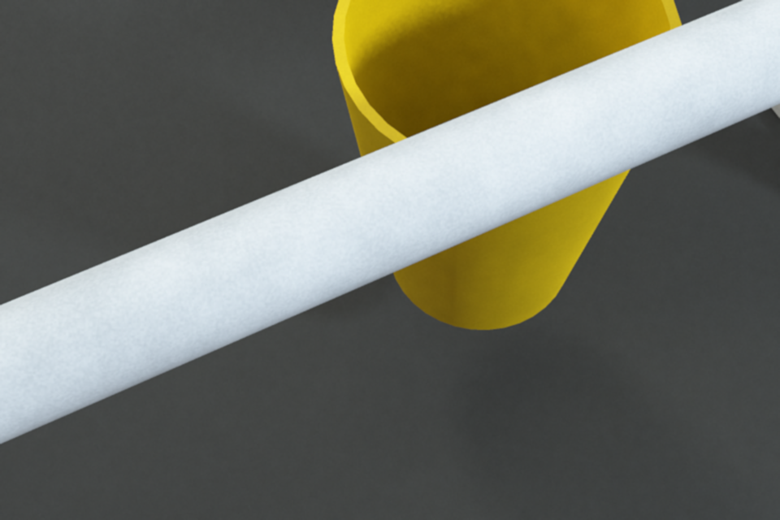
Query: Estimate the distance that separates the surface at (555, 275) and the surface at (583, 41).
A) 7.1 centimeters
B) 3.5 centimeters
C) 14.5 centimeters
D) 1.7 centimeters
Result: A
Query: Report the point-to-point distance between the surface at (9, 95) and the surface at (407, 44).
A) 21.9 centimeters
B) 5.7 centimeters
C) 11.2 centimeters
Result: A
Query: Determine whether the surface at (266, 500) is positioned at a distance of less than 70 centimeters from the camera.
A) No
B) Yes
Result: B
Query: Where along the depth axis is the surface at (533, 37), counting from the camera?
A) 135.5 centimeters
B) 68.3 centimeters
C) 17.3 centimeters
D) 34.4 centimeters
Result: D
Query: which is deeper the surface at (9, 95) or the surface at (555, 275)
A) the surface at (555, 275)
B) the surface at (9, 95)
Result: B
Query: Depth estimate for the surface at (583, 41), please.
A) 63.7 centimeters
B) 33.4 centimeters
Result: B
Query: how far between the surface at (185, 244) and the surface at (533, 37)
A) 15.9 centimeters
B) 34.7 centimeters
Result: A
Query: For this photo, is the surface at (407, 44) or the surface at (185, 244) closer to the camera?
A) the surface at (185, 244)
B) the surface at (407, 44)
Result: A
